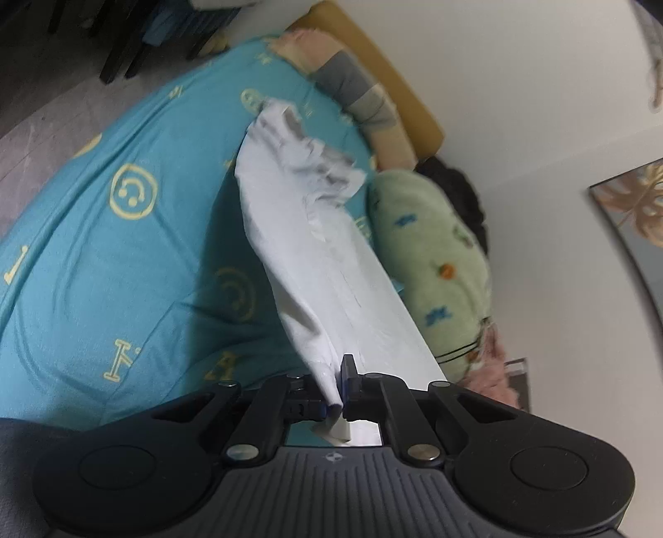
Query: Relative to the camera, is the surface at (x=235, y=226) nearer than the surface at (x=512, y=339)? Reply YES or NO.
Result: YES
Query: What's the depth to the green patterned pillow at (x=431, y=248) in centimeters?
Result: 72.2 cm
Query: Estimate depth: the surface at (x=177, y=382). Answer in centimeters.
Result: 32.6 cm
Query: Find the teal bedsheet and give the pixel.
Result: (x=104, y=257)
